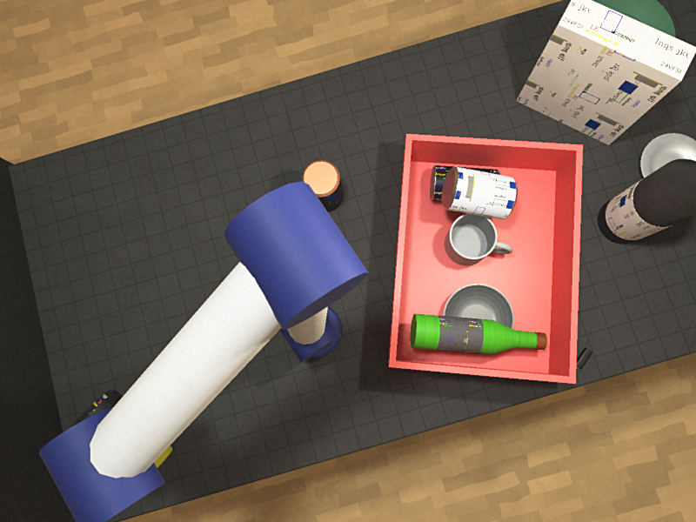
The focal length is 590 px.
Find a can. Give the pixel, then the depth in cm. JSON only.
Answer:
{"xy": [479, 193], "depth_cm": 96.7}

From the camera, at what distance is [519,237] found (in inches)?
43.29

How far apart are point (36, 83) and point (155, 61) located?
0.402 meters

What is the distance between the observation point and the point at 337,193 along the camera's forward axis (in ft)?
3.415

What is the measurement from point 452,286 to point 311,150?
37.8 centimetres

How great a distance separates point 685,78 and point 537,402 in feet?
3.138

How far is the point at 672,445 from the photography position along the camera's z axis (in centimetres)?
166.5

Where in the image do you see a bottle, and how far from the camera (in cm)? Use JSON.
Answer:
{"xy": [470, 335], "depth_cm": 99.2}

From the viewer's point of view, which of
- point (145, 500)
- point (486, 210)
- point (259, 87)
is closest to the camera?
point (486, 210)

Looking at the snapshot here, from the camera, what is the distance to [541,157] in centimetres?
105.0

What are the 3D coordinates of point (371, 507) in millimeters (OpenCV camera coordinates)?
(69, 707, 1683)

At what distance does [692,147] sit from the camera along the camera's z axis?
109.4 cm

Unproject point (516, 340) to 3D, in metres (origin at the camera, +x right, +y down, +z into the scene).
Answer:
(0.290, 0.137, 1.010)

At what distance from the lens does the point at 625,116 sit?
1003 millimetres

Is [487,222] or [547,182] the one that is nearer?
[487,222]

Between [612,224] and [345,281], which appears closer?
[345,281]

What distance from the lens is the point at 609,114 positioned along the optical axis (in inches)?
40.24

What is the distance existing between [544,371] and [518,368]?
1.83 inches

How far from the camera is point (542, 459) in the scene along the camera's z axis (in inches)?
66.05

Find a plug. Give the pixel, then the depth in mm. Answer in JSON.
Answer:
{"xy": [583, 358], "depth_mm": 1052}
